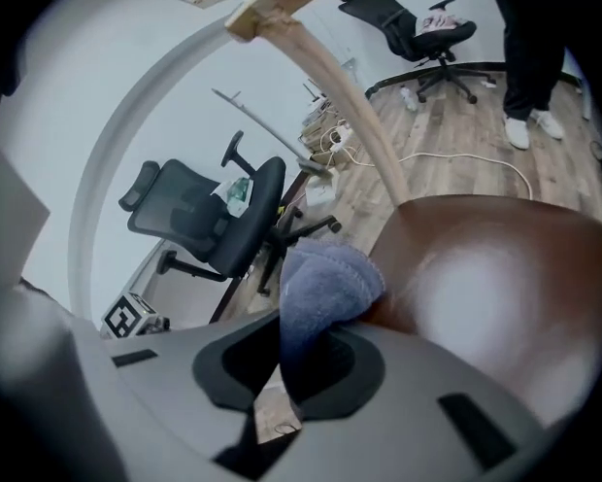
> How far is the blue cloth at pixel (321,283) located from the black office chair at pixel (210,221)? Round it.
Best guess: 0.92 meters.
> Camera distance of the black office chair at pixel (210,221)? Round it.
Around 0.80 meters.
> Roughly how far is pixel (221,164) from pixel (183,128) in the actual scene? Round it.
Around 0.50 meters, point to point.
